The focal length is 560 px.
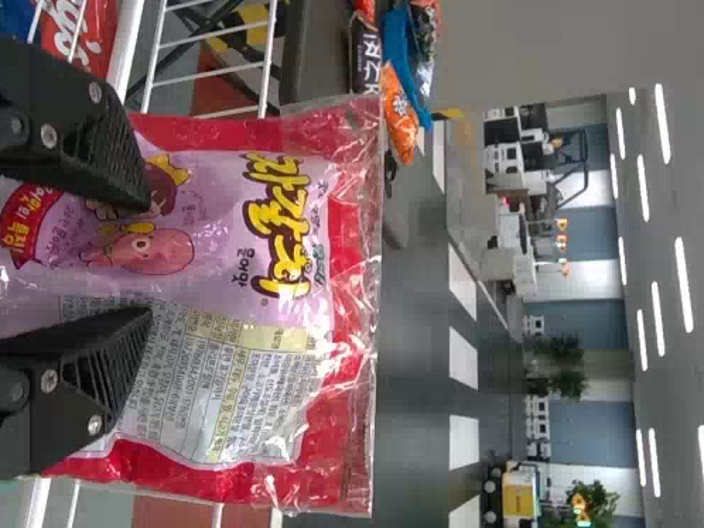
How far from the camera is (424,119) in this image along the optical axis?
1.609m

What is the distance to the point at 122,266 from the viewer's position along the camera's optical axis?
14.4cm

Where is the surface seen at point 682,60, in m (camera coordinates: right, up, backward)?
(1.144, 0.711, -1.924)

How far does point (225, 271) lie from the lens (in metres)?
0.135

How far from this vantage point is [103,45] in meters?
0.319

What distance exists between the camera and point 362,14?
122.7 cm

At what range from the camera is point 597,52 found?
1927 mm

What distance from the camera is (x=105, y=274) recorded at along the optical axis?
144 millimetres

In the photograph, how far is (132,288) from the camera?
0.479ft

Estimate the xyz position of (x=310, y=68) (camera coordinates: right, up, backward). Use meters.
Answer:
(-0.081, 0.381, -1.074)

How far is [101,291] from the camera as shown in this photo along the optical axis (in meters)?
0.146
